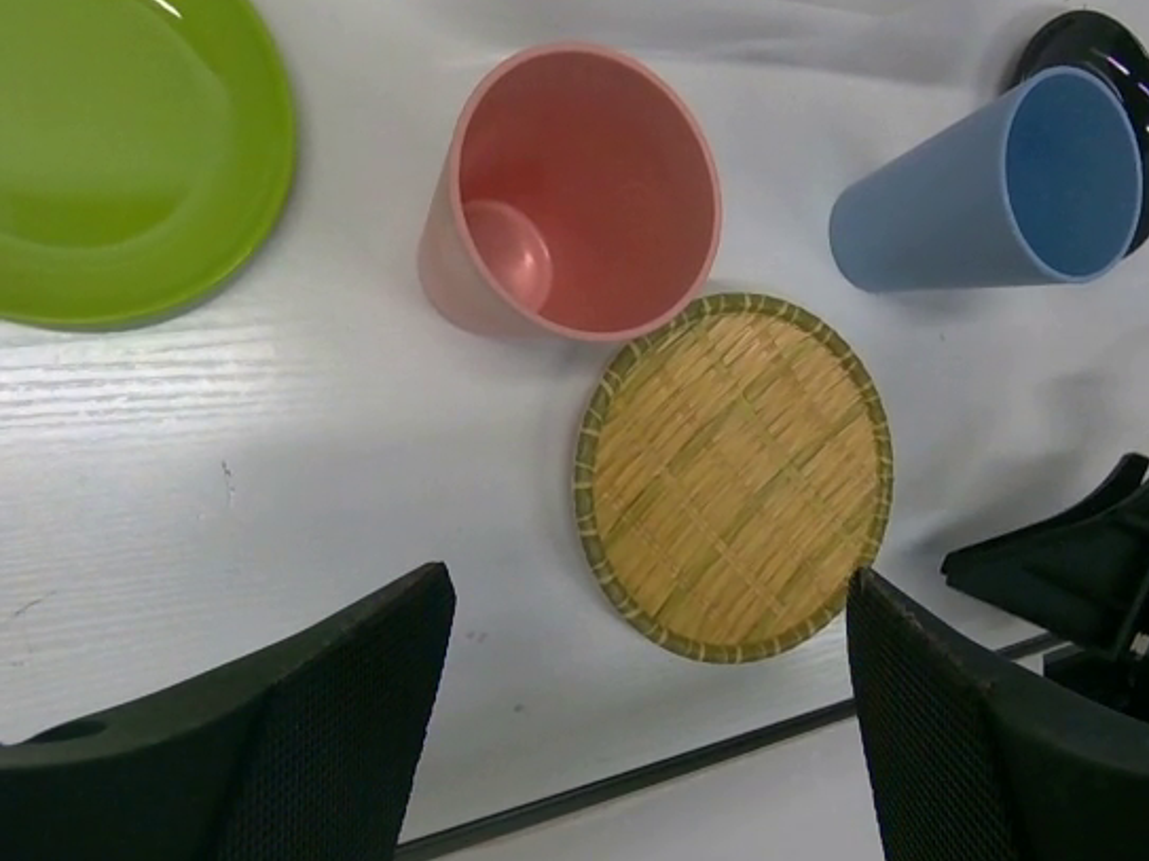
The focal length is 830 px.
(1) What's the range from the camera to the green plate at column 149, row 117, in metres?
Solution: 0.298 metres
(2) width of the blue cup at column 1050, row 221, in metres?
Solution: 0.078 metres
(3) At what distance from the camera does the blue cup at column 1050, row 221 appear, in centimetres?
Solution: 38.8 centimetres
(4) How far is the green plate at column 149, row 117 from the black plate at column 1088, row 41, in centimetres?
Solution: 50.5 centimetres
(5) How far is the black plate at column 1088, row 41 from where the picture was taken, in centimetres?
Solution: 50.0 centimetres
